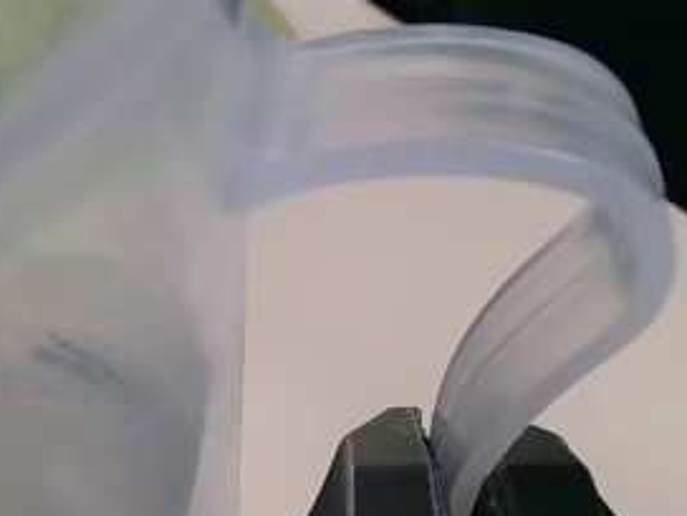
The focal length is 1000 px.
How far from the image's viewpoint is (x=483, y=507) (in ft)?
0.24

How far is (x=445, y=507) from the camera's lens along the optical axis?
7.1cm

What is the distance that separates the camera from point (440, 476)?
74mm

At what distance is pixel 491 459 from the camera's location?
0.07 metres
